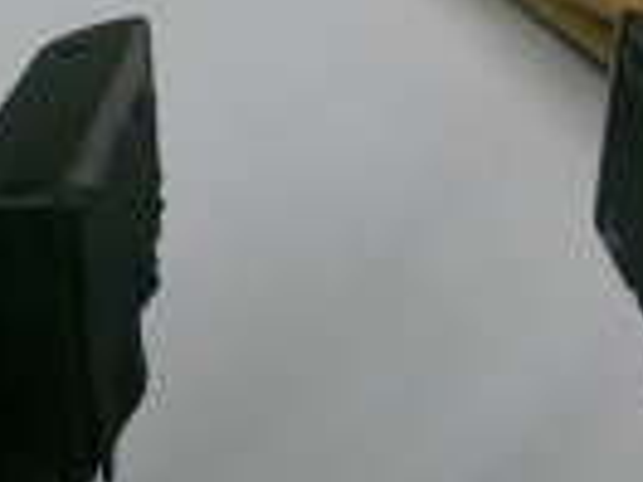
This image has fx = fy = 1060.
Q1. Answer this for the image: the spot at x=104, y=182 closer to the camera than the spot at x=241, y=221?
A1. Yes.

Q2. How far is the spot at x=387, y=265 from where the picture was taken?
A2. 19.0 cm.

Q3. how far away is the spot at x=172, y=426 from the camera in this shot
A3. 17.2 cm.

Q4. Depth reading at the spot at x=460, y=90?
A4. 21.4 cm.

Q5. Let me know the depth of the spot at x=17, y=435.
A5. 8.2 cm.

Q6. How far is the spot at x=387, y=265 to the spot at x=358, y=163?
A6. 2.3 cm.

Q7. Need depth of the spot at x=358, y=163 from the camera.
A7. 20.2 cm.

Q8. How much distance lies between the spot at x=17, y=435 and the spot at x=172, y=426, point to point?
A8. 9.1 cm.

